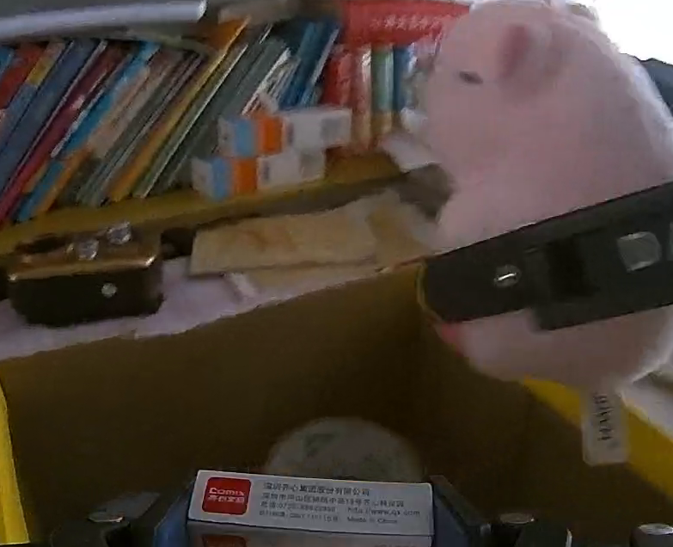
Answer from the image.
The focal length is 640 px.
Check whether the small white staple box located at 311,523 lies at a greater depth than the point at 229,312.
No
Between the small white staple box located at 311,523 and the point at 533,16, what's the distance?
About 13.0 cm
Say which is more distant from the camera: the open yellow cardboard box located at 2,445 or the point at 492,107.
The open yellow cardboard box located at 2,445
